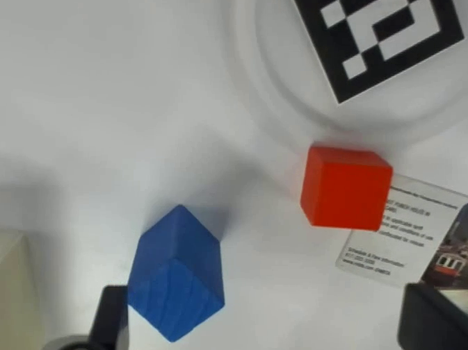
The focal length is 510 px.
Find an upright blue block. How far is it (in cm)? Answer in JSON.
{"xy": [174, 278], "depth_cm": 20.4}
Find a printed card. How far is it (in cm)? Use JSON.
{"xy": [400, 237], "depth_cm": 25.2}
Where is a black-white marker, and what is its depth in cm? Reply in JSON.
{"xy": [376, 37], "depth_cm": 21.4}
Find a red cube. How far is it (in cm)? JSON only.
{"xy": [348, 189], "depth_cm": 21.3}
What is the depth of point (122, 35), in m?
0.22
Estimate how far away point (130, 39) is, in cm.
22.3
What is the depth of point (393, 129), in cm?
23.0
